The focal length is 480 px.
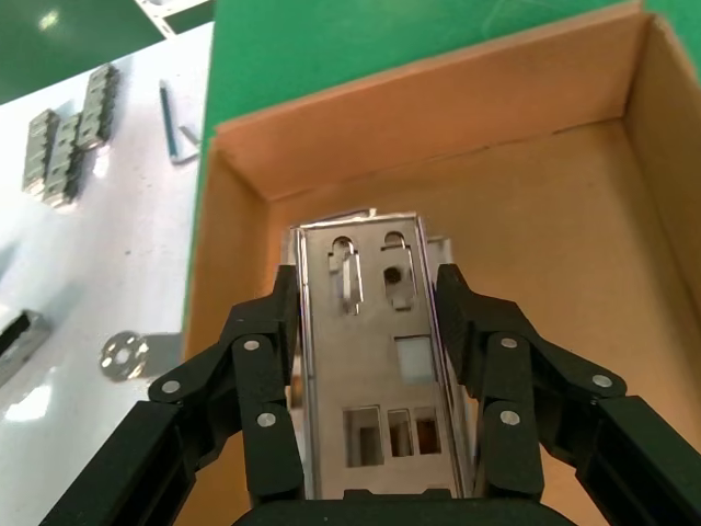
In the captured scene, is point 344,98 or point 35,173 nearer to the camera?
point 344,98

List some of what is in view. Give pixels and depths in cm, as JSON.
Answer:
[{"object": "box", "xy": [571, 209], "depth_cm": 19.8}]

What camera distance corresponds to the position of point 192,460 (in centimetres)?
10.4

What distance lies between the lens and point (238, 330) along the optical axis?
0.127m

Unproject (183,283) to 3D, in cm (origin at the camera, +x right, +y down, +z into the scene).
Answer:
(-14.1, 1.7, 39.6)

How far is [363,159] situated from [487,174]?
0.189 feet

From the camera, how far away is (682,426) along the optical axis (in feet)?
0.515

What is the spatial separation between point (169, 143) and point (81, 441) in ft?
0.938

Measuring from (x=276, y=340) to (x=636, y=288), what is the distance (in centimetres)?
13.7

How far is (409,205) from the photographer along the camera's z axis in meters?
0.223

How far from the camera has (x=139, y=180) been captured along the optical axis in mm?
472

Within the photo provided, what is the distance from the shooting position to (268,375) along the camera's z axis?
107 mm

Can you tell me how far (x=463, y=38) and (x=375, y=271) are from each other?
0.532 feet

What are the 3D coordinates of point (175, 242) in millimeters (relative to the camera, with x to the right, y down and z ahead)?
(-155, -18, 419)

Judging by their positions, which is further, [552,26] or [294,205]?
[294,205]

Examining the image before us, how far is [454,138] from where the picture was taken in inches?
8.55

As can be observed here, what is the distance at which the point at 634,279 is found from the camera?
0.590 ft

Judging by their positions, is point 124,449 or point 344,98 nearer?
point 124,449
